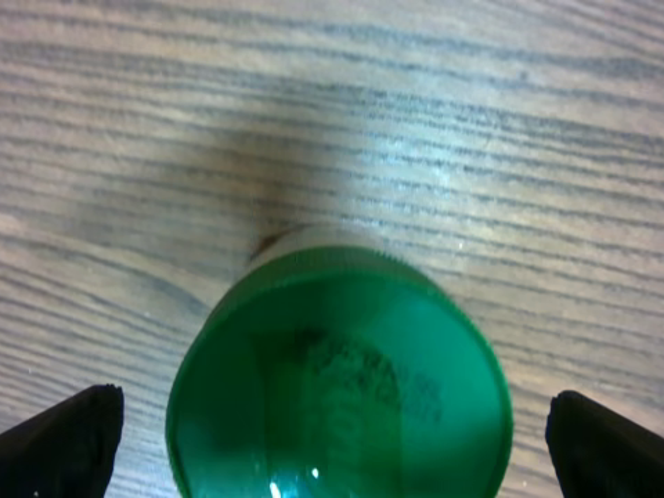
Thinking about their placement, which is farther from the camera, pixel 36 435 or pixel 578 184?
pixel 578 184

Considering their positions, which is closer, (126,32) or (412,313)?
(412,313)

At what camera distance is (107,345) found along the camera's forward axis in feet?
0.540

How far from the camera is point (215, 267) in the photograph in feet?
0.532

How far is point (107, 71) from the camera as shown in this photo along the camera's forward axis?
0.497ft

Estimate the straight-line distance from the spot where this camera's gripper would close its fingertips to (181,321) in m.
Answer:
0.089

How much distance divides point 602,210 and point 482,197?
0.046m

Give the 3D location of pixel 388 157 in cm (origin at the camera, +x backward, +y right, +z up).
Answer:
(-15.9, 2.0, 3.3)

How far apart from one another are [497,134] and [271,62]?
83 mm

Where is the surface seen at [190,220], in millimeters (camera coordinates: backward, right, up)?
(-160, -50, 10)

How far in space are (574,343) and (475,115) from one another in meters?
0.095

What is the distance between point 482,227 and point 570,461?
9.2 cm

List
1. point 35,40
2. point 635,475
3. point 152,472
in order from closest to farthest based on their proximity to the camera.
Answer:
point 635,475 < point 35,40 < point 152,472

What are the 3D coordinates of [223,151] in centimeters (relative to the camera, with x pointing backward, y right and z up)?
(-15.7, -3.8, 3.4)

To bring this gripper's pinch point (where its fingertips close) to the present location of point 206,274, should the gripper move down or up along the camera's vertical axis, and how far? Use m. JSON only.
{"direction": "up", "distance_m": 0.025}

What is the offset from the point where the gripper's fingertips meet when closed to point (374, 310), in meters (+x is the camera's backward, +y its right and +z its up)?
(0.018, 0.007, 0.024)

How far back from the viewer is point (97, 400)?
0.285 feet

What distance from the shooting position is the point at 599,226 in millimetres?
165

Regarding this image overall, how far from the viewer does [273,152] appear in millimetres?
157

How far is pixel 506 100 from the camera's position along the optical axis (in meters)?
0.158

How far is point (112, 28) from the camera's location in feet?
0.491

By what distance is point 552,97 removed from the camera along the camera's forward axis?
158mm

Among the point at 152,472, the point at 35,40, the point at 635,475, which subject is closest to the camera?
the point at 635,475

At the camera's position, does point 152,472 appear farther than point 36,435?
Yes

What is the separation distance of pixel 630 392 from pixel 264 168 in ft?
0.545

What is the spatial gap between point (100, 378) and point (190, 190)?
3.08 inches

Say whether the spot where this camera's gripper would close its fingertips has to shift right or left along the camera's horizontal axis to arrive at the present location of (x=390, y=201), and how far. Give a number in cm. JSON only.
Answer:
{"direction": "right", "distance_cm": 2.1}
